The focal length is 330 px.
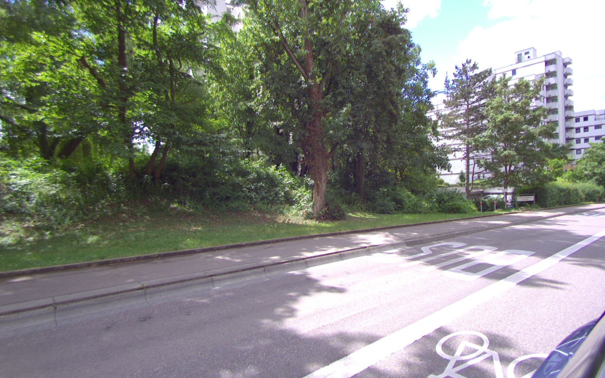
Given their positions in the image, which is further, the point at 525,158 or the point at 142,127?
the point at 525,158

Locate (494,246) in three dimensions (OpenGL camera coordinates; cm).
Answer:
(508, -147, -867)

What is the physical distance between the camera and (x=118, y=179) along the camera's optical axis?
12.6m

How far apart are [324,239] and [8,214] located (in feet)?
29.7

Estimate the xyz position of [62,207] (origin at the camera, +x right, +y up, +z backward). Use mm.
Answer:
(-7496, -559, -10182)

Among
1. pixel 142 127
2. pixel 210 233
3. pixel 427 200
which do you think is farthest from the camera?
pixel 427 200

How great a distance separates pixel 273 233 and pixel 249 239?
960 millimetres

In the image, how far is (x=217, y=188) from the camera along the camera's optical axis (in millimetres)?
13432

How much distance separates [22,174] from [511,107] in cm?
2834

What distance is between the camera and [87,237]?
28.4 ft

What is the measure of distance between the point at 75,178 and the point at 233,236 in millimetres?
8009

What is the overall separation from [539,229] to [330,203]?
7.71m

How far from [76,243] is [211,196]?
6088 mm

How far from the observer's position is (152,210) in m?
11.6

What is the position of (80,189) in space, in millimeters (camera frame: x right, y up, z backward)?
(-7875, -3, -11562)

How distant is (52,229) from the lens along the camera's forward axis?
9.16 meters

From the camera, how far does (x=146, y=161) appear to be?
13622 mm

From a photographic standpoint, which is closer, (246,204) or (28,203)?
(28,203)

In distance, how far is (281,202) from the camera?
14583 mm

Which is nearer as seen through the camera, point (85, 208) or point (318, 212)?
point (85, 208)

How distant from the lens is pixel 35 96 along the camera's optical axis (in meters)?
17.4

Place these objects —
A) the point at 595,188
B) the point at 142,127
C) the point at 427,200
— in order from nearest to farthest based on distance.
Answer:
the point at 142,127 → the point at 427,200 → the point at 595,188

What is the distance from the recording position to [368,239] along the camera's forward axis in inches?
346
